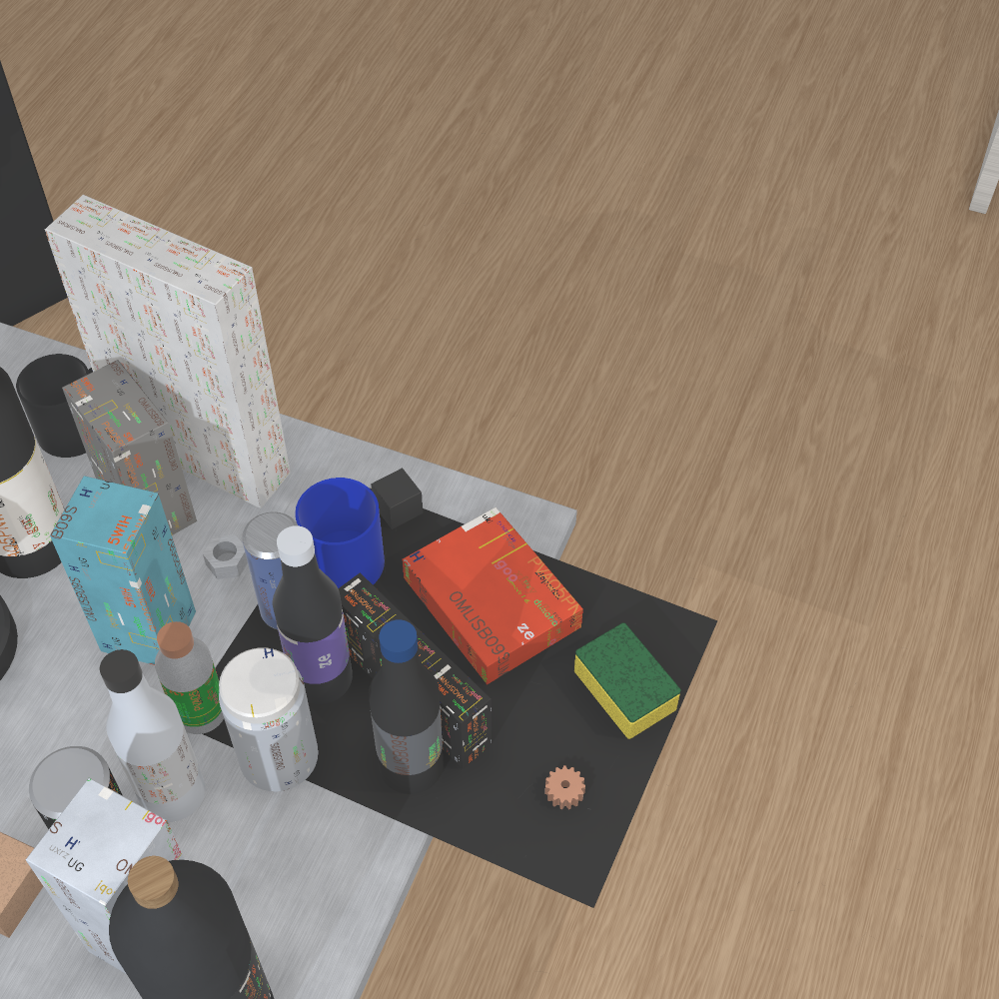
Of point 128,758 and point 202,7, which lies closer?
point 128,758

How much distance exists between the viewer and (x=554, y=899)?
6.242 ft

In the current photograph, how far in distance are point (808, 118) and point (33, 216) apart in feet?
5.022

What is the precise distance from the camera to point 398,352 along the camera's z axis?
2489mm

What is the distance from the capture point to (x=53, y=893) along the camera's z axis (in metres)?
1.084

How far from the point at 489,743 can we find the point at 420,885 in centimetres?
67.8

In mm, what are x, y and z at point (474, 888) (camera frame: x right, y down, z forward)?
(-35, 528, 1911)

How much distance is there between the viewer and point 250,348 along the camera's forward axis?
132.1 cm

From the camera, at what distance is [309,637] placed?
1.245m

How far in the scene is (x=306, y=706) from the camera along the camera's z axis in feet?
4.012

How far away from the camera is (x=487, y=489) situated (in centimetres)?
149.8

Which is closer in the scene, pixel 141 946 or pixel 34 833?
pixel 141 946

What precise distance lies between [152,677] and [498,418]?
113.6 cm

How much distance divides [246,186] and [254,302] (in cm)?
153.7

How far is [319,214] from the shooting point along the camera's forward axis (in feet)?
8.853

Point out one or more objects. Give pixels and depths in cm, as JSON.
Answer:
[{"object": "bottle", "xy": [311, 619], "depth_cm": 122.8}, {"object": "gear", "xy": [562, 793], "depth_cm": 127.5}]

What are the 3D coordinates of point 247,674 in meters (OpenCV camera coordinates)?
(-0.214, 0.149, 1.196)

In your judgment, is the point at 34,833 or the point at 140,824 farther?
the point at 34,833
